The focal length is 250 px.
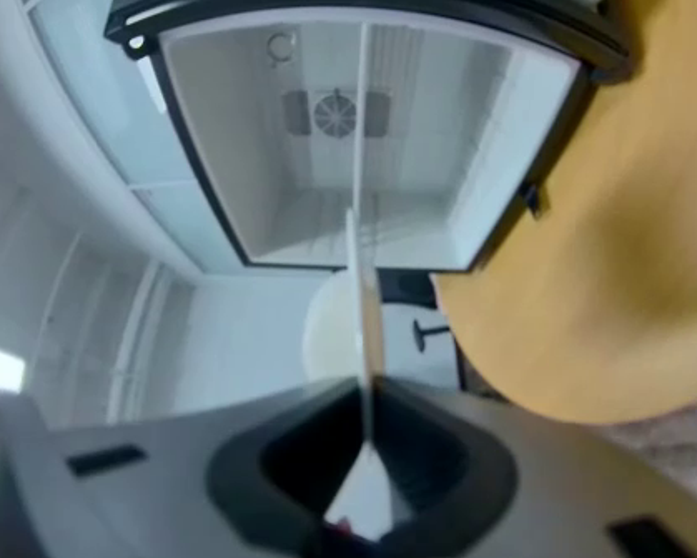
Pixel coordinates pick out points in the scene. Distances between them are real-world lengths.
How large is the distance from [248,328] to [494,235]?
7.039 feet

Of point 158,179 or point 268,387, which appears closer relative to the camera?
point 158,179

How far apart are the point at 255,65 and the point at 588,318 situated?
58.3 centimetres

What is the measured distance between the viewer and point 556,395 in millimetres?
246

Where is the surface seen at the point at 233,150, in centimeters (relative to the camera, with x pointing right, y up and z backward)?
(-16.9, 18.2, -32.1)

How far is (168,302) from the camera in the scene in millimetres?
2252

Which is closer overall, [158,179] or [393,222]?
[393,222]

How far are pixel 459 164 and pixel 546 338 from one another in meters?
0.341

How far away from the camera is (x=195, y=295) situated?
2279 millimetres

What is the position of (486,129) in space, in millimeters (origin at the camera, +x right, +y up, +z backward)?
(208, 226, -308)

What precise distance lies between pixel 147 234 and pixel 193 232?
451mm

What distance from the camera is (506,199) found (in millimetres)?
290

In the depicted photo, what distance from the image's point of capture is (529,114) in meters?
0.213

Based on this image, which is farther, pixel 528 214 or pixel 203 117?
pixel 528 214

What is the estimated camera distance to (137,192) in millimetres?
1225

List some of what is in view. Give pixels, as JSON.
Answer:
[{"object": "plate", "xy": [363, 318]}]

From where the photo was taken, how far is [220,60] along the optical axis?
0.228m

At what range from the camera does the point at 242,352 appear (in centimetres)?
204.4
